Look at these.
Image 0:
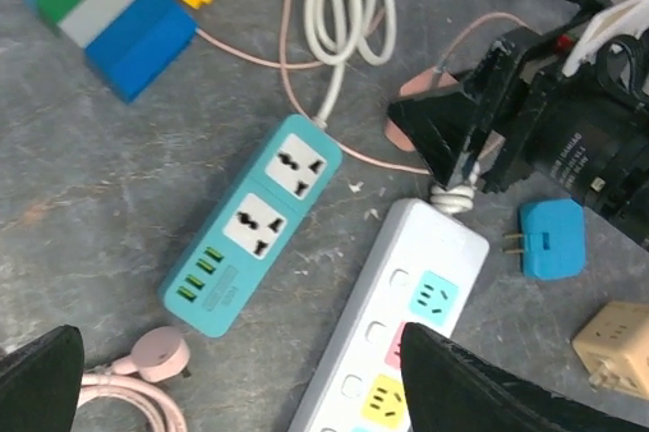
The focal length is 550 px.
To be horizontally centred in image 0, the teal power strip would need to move right.
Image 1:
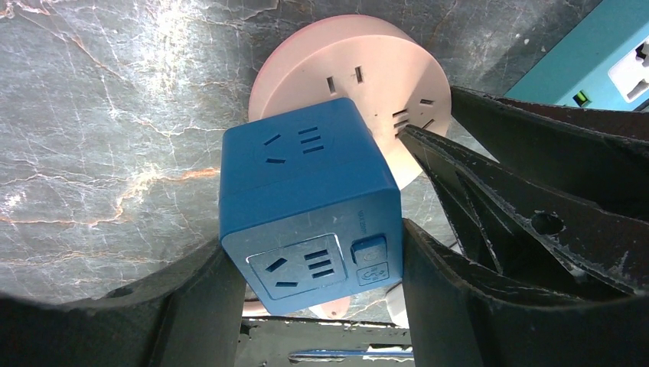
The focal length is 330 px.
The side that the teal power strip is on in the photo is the right.
